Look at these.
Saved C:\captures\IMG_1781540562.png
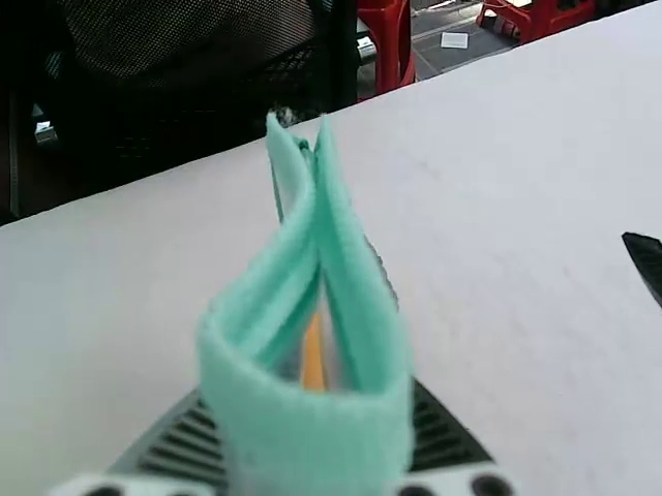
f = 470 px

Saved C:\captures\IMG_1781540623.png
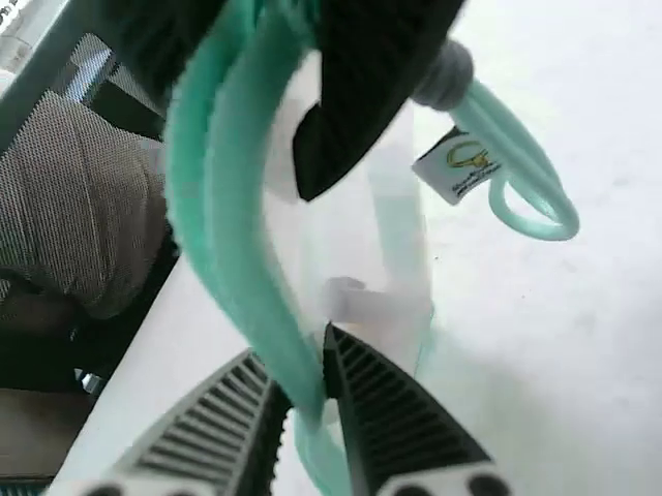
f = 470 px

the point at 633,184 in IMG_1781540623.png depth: 23.8 centimetres
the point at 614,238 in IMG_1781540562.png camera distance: 36.1 centimetres
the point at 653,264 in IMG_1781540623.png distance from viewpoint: 21.8 centimetres
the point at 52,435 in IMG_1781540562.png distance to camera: 31.3 centimetres
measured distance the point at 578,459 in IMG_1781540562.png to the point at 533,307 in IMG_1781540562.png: 9.9 centimetres
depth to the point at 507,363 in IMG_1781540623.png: 23.9 centimetres
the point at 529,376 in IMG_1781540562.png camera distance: 31.5 centimetres
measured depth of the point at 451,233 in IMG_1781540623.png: 29.1 centimetres
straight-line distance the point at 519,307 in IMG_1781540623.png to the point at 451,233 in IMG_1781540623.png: 6.4 centimetres
